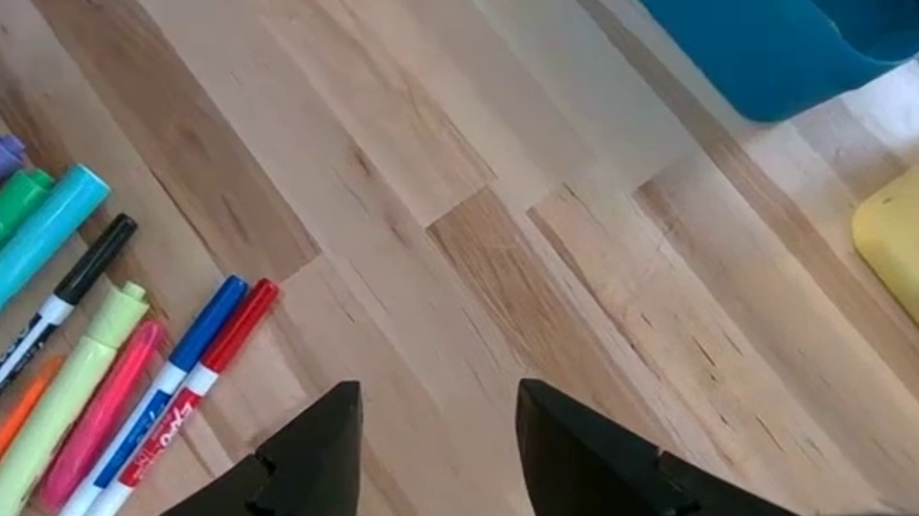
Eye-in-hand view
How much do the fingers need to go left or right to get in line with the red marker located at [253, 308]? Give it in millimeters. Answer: Probably 72 millimeters to the left.
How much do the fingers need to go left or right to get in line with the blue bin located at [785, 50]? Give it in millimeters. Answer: Probably 155 millimeters to the right.
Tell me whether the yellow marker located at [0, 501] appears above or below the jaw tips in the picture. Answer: The yellow marker located at [0, 501] appears below the jaw tips in the picture.
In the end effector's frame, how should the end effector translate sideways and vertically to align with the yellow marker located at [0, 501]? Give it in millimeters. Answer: Shift 176 millimeters to the left and 104 millimeters down.
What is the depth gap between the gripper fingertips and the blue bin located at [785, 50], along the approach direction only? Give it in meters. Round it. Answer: Approximately 0.16 meters.
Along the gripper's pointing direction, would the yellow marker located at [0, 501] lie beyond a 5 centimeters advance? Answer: Yes.
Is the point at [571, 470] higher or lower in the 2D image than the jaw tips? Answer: In the 2D image, the point at [571, 470] appears lower than the jaw tips.
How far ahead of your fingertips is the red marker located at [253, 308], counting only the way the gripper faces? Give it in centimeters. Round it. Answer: Close to 14 centimeters.
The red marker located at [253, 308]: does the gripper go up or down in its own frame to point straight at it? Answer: For pointing at the red marker located at [253, 308], the required vertical shift in the gripper's own frame is down.
